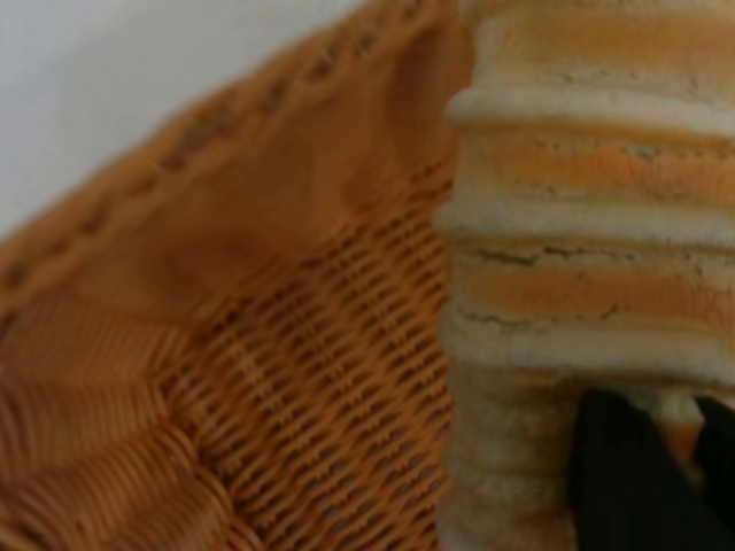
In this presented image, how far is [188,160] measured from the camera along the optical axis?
6.86 inches

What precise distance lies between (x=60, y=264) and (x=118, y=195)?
2.1cm

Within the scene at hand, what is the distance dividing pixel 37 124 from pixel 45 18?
0.039m

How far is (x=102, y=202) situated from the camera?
0.168m

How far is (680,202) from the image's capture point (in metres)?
0.112

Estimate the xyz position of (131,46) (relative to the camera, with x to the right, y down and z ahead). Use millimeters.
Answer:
(-87, -85, 254)

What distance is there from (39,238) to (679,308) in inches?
5.37

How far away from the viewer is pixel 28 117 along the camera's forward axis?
0.246m

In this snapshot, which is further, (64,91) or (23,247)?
(64,91)

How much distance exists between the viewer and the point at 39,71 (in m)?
0.248

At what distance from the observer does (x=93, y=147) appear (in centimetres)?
24.8

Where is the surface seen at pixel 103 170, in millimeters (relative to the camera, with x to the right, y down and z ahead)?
(-65, -27, 170)

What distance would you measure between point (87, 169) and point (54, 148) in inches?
0.51

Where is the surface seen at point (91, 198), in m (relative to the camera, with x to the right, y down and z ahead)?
(-0.067, -0.020, 0.167)

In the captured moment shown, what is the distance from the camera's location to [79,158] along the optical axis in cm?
24.7

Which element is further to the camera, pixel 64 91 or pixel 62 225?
pixel 64 91

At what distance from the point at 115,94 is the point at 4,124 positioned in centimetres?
3.8

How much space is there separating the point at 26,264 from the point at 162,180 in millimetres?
36

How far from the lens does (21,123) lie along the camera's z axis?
245 mm

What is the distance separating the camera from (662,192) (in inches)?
4.39
